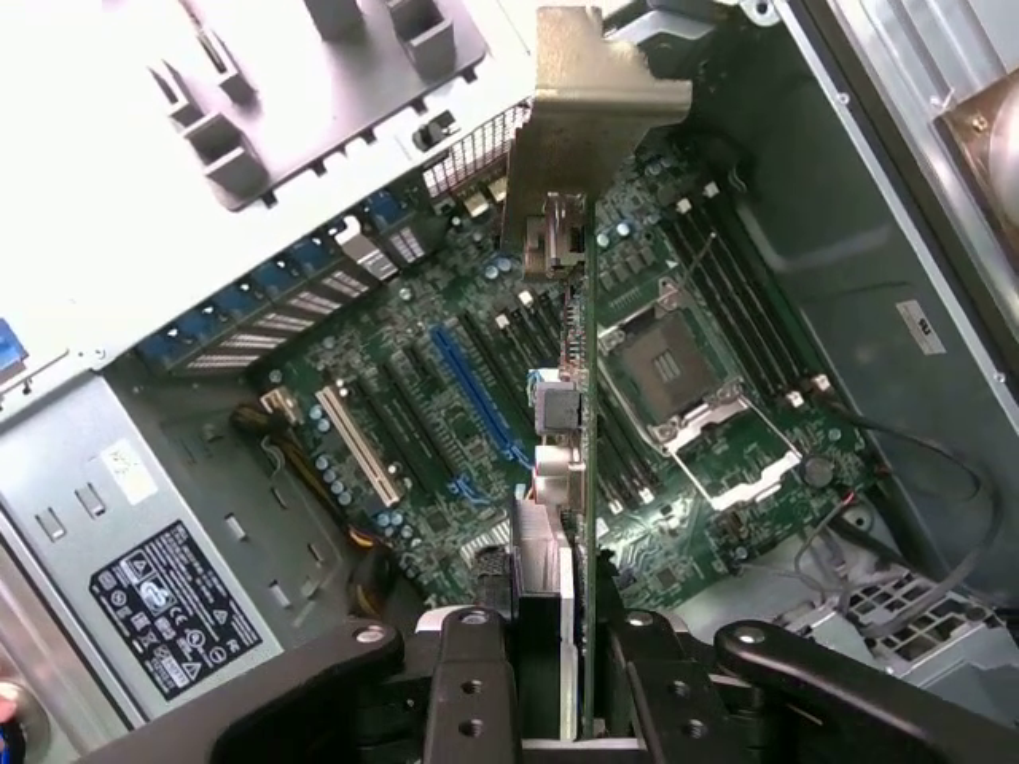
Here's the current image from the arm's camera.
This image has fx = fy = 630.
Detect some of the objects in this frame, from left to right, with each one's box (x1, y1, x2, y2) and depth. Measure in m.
1. grey plastic panel: [0, 377, 347, 716], 0.264 m
2. grey plastic panel: [103, 0, 487, 210], 0.414 m
3. grey plastic panel: [699, 27, 1019, 603], 0.326 m

